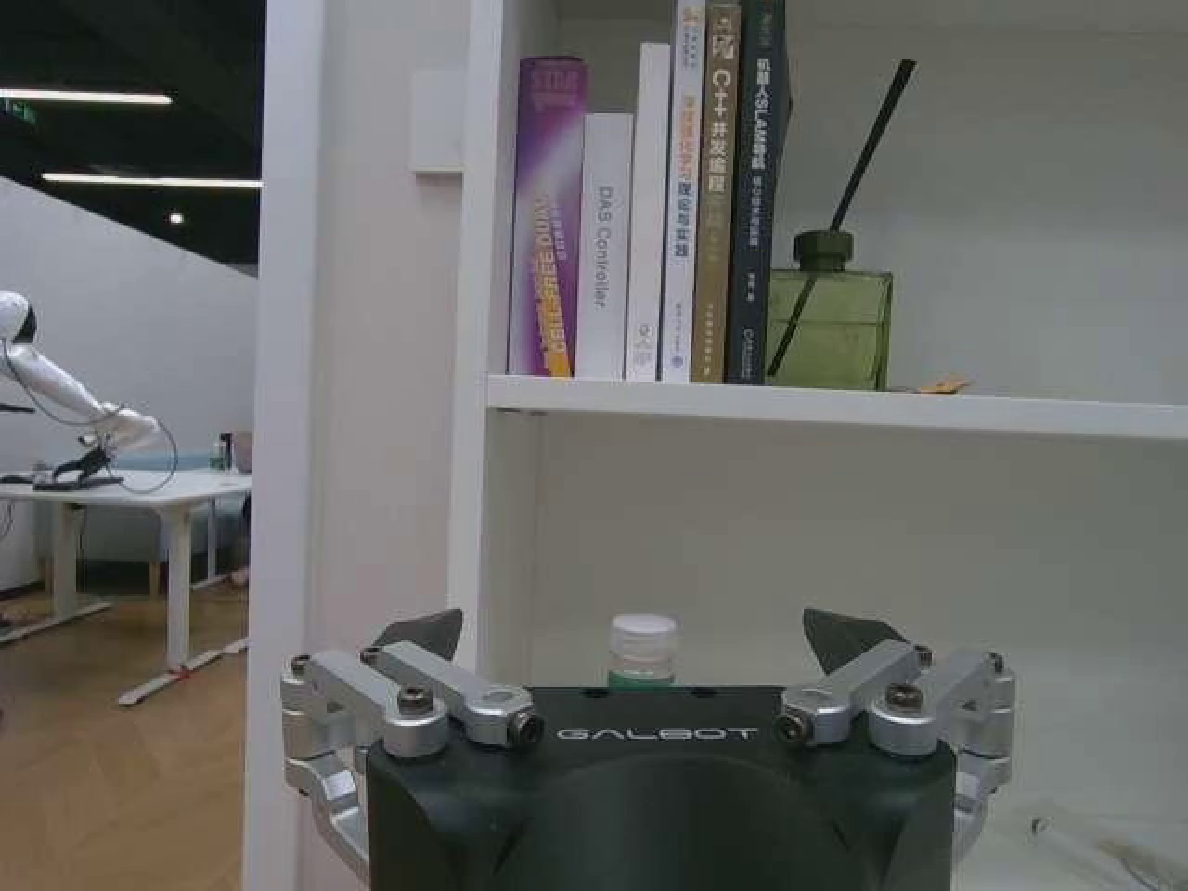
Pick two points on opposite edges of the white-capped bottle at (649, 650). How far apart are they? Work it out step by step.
Real size: about 3.8 cm
Edges: (609, 650), (674, 650)
Size in pixels = 674 - 609 = 65 px
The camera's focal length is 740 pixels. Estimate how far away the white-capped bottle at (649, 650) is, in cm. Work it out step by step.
Distance from the camera = focal length * real size / size in pixels = 740 * 3.8 / 65 = 43.3 cm
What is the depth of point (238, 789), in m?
1.986
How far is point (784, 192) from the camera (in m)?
0.621
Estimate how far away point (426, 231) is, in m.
0.647
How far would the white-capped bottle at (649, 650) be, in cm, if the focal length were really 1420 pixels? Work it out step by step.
Distance from the camera = focal length * real size / size in pixels = 1420 * 3.8 / 65 = 83.0 cm
